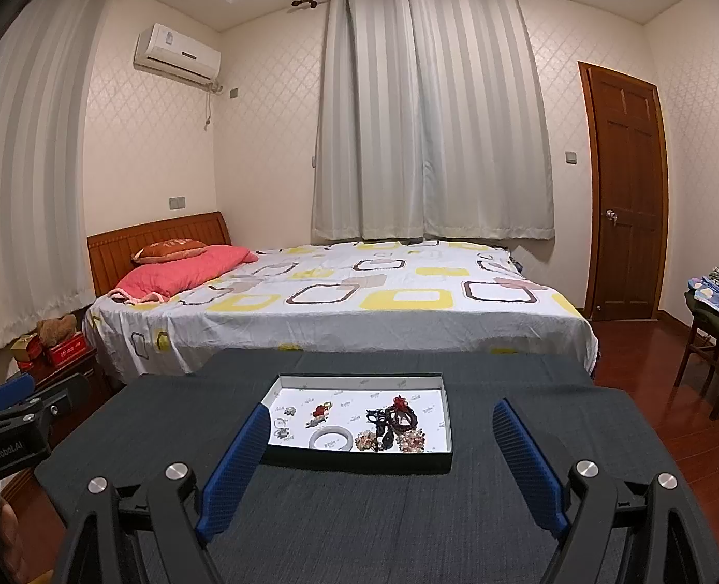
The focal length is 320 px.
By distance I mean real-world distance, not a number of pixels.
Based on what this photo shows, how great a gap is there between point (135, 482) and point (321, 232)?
6.758ft

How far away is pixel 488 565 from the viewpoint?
0.219 m

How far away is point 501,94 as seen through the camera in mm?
1700

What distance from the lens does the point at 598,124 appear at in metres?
1.595

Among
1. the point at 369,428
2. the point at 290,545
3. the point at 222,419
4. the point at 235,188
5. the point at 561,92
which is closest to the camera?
the point at 290,545

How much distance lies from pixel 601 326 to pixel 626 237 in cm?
73.2

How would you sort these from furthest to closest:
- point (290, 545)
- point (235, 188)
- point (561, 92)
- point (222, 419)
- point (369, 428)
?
point (235, 188) → point (561, 92) → point (222, 419) → point (369, 428) → point (290, 545)

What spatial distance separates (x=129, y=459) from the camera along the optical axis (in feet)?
1.312

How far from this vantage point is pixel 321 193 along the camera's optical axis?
2.197 meters

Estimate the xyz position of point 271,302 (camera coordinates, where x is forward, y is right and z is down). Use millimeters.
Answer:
(1033, -294, 31)

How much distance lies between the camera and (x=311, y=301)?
99.3 centimetres

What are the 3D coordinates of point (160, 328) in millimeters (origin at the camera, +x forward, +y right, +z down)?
(1020, -752, 119)

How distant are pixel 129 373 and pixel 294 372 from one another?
94.6cm

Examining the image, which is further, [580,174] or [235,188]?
[235,188]

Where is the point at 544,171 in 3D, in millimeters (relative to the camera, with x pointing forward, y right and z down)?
(1781, 1232, -855)

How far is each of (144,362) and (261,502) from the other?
1.039 metres

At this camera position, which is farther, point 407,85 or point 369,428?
point 407,85

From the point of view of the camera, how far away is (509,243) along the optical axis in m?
2.012

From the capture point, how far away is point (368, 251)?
6.174 ft

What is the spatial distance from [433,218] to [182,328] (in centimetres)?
166.7

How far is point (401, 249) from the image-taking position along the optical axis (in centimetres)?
189.7

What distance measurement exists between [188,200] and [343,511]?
243.5 centimetres
